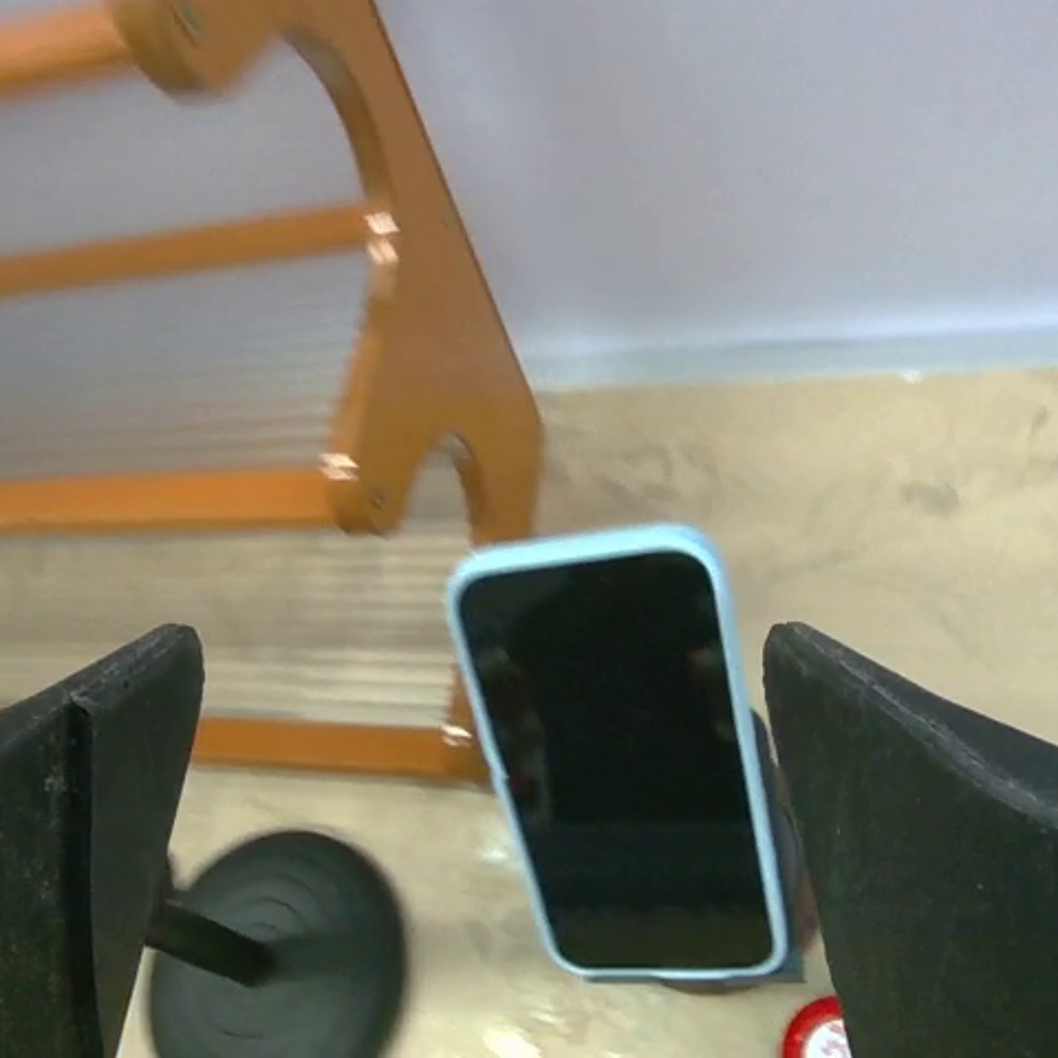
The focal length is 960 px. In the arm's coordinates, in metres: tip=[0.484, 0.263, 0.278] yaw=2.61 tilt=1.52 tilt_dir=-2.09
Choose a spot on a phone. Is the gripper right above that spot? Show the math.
Phone: pixel (594, 611)
Where the gripper would land: (672, 922)
Gap right in the picture ≈ 0.001 m
Gap up in the picture ≈ 0.058 m
Picture right, in the arm's axes = (cos(yaw), sin(yaw)) = (cos(2.61), sin(2.61)) = (-0.862, 0.507)
Picture up, in the arm's axes = (-sin(yaw), cos(yaw)) = (-0.507, -0.862)
Move = gap right × picture right + gap up × picture up = 0.001 × (-0.862, 0.507) + 0.058 × (-0.507, -0.862) = (-0.030, -0.049) m
New position = tip + move = (0.484, 0.263) + (-0.030, -0.049) = (0.454, 0.214) m
Distance to move = √((-0.030)² + (-0.049)²) = 0.057 m
Lined up (within 0.02 m)? 0.057 ≥ 0.02, so no
